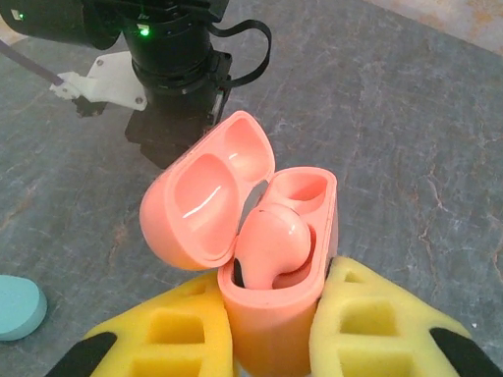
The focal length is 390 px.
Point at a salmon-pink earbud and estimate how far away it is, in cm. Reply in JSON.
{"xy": [274, 237], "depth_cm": 7.3}
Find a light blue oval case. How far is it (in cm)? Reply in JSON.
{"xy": [1, 307], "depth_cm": 27.2}
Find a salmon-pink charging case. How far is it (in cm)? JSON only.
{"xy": [191, 210], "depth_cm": 7.8}
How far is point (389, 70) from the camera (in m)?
0.54
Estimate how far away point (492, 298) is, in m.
0.33
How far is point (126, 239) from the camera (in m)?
0.34
